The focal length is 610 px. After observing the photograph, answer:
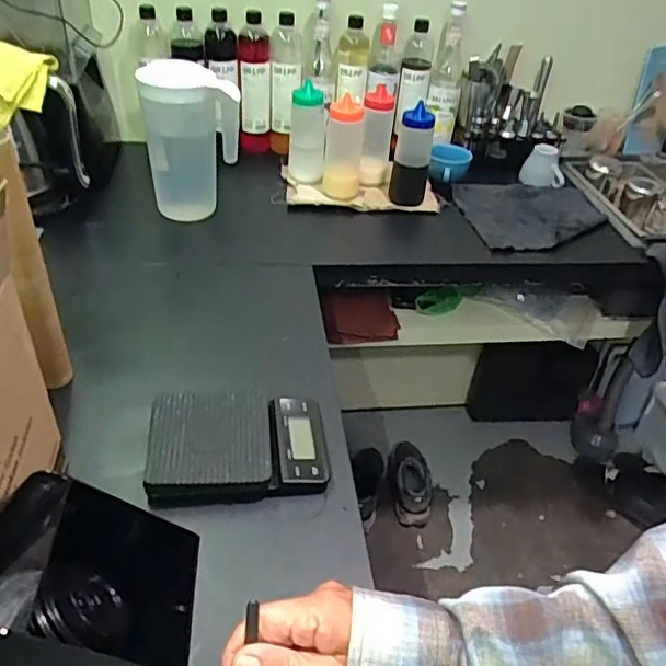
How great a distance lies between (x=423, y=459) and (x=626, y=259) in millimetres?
932

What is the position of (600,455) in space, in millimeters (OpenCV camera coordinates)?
(852, 389, 1933)

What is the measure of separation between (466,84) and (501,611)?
1129mm

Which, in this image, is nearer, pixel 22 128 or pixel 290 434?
pixel 290 434

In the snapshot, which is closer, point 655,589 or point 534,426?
point 655,589

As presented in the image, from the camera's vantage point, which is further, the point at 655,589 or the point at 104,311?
the point at 104,311

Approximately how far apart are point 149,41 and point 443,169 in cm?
60.8

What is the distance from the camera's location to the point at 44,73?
3.033ft

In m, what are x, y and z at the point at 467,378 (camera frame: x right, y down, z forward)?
(0.443, 0.151, 2.013)

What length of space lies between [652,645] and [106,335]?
70.1 cm

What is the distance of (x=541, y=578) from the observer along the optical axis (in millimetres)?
1652

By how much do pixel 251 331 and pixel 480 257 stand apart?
0.447 meters

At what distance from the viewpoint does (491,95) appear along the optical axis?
1297 millimetres

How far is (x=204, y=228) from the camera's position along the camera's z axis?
3.383 feet

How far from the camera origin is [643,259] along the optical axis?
1.144 meters

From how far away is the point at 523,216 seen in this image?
1188 mm

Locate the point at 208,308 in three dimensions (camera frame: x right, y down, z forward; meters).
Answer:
(-0.177, -0.035, 0.871)

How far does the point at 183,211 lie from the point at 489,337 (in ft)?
2.171

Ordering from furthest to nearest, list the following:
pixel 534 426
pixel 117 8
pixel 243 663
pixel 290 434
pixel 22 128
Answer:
pixel 534 426 > pixel 117 8 > pixel 22 128 > pixel 290 434 > pixel 243 663

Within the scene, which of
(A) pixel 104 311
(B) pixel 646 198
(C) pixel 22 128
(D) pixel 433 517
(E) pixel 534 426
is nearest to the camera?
(A) pixel 104 311

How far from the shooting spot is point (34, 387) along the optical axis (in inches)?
22.17

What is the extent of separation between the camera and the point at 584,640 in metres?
0.351

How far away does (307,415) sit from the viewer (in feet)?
2.377
